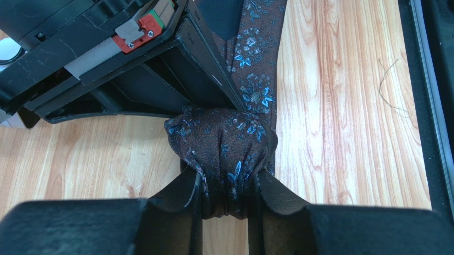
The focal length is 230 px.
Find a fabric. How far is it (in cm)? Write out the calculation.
Location: (222, 141)
Edges: (216, 216), (222, 109)
Size in the image = √((222 - 216)² + (216 - 109)²) = 107 px
Real size ≈ 5.7 cm
Depth = focal length · real size / size in the image = 230 · 5.7 / 107 = 12.3 cm
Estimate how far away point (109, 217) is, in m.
0.032
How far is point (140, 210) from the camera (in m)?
0.038
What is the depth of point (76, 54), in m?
0.091
